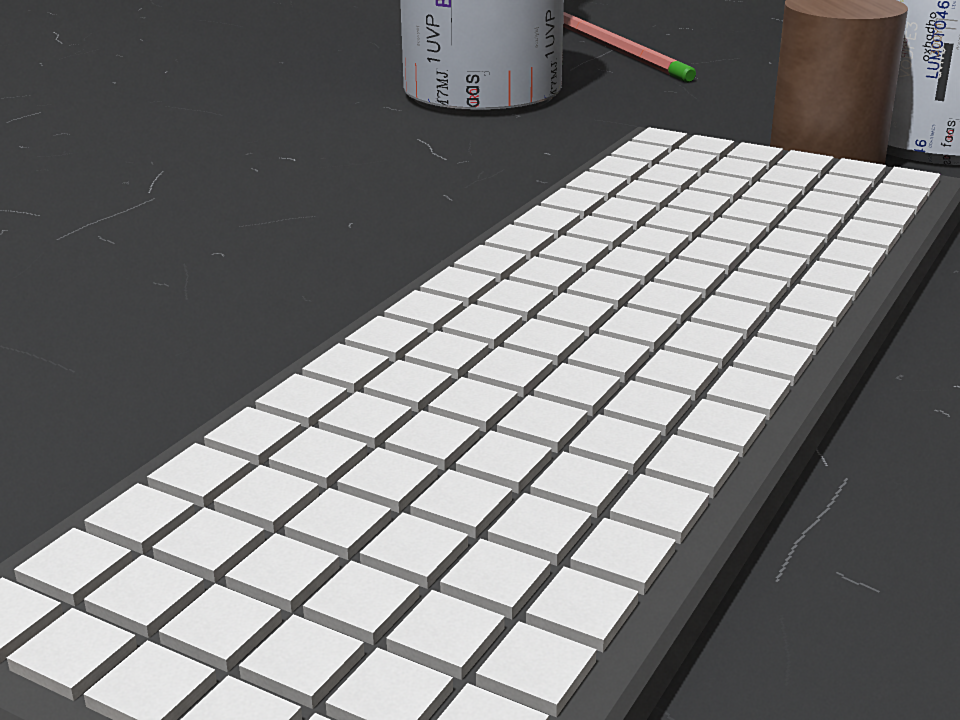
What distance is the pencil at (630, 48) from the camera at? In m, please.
0.646
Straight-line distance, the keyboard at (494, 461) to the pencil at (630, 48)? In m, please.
0.411
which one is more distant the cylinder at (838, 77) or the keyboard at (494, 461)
cylinder
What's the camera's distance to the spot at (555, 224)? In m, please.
0.409
